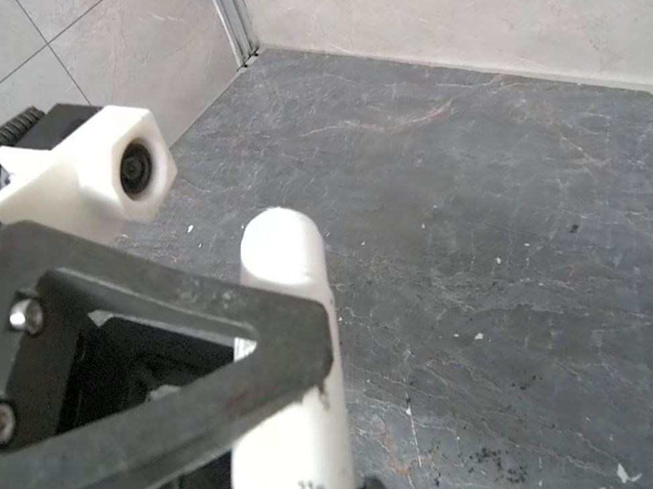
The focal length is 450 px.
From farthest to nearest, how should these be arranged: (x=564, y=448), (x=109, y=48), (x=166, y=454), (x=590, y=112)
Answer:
(x=109, y=48), (x=590, y=112), (x=564, y=448), (x=166, y=454)

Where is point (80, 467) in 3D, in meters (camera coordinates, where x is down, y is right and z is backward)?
(0.035, -0.041, -0.071)

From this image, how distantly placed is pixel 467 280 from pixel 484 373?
77 millimetres

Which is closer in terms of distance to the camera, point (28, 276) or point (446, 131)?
point (28, 276)

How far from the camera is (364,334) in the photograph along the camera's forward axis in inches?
15.45

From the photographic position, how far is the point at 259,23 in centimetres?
74.8

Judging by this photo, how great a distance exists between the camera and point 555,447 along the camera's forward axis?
31.5 cm

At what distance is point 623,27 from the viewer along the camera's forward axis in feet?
1.554

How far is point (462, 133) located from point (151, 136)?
0.402 metres

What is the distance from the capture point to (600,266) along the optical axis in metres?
0.381

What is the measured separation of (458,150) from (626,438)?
27.7cm

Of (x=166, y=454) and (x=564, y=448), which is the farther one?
(x=564, y=448)

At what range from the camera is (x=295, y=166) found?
21.43 inches

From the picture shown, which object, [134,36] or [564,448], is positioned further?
[134,36]

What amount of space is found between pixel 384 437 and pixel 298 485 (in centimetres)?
28.1

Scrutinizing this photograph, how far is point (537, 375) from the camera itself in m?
0.344

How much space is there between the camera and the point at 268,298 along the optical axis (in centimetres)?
9.6

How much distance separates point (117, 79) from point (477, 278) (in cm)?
55.3

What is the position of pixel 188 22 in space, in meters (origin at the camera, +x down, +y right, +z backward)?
(-0.333, -0.226, -0.698)

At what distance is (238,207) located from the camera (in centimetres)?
52.8

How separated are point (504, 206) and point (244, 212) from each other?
27.1 cm

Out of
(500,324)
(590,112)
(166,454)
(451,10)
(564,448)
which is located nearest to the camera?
(166,454)

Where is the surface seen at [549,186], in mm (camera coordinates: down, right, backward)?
(-49, 196, -436)
